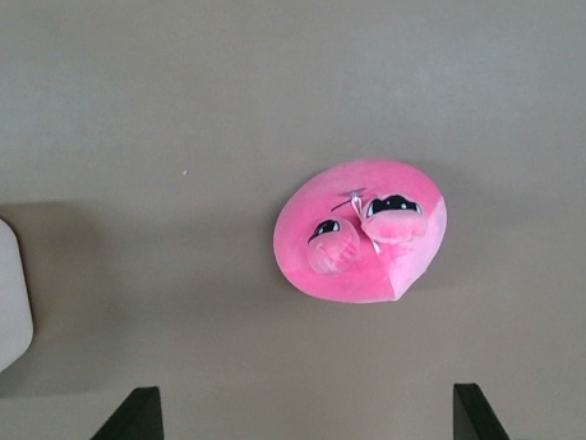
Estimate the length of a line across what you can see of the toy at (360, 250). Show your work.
Physical size ≈ 15.0 cm
Edges: (360, 161), (360, 302)
Apparent size = 302 − 161 = 141 px
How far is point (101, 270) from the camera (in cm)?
62.3
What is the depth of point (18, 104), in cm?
59.3
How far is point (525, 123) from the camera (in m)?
0.576
